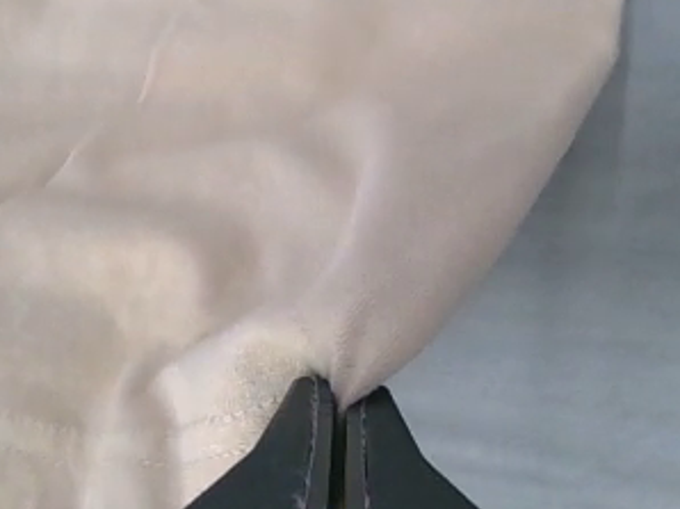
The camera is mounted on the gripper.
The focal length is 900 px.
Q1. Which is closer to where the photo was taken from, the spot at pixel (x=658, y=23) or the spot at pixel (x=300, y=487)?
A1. The spot at pixel (x=300, y=487), I think.

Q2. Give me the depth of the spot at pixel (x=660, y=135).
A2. Its depth is about 23.5 cm.

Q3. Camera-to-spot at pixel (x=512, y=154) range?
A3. Looks like 22.3 cm.

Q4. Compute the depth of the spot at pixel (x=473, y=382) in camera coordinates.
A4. I'd say 27.2 cm.

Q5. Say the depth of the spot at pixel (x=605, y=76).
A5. Depth: 23.7 cm.

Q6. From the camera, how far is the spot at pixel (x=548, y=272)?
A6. It's 25.5 cm away.

